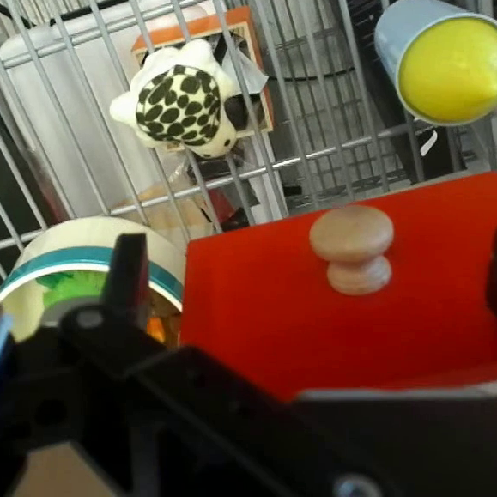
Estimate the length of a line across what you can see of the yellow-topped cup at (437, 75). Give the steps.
Real size ≈ 4.6 cm
Opposite edges: (423, 118), (460, 8)
Apparent size = sqrt((460 - 423)^2 + (118 - 8)^2) = 116 px
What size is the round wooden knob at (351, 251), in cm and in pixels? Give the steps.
Real size ≈ 2.7 cm
Opposite edges: (351, 205), (351, 293)
Apparent size = 293 - 205 = 88 px
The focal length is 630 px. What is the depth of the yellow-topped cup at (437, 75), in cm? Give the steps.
Depth = focal length * real size / apparent size = 630 * 4.6 / 116 = 25.0 cm
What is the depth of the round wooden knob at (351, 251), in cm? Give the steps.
Depth = focal length * real size / apparent size = 630 * 2.7 / 88 = 19.3 cm
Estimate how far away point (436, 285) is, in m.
0.176
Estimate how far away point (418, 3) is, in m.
0.294
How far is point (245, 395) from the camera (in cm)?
8.8
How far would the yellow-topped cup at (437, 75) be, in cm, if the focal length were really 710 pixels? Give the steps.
Depth = focal length * real size / apparent size = 710 * 4.6 / 116 = 28.2 cm
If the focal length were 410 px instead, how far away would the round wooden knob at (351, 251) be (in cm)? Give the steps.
Depth = focal length * real size / apparent size = 410 * 2.7 / 88 = 12.6 cm
